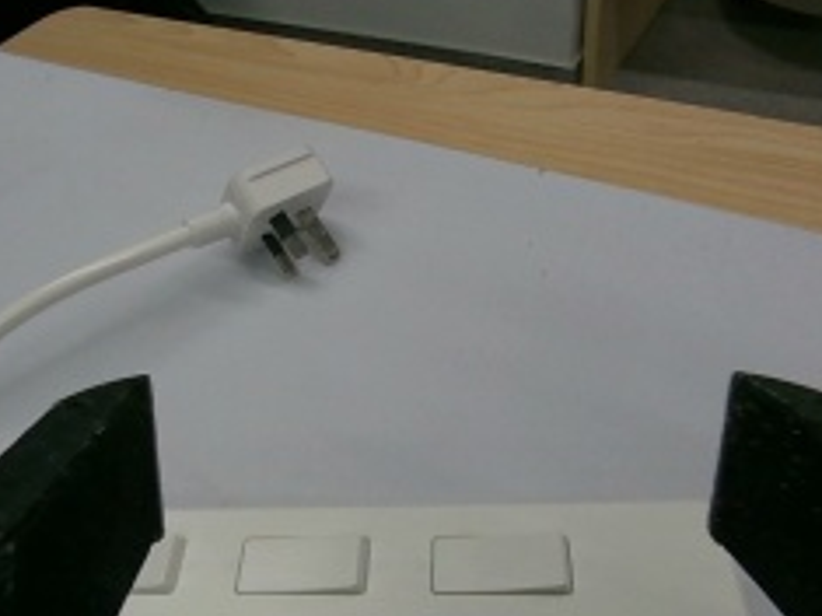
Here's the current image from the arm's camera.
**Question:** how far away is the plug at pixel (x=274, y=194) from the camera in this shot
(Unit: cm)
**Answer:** 25.7 cm

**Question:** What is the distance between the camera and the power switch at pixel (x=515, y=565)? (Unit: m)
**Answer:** 0.164 m

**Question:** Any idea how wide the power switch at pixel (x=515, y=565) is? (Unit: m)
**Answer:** 0.012 m

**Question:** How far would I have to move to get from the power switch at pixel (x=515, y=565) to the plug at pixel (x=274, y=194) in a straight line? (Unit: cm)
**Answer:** 15.1 cm

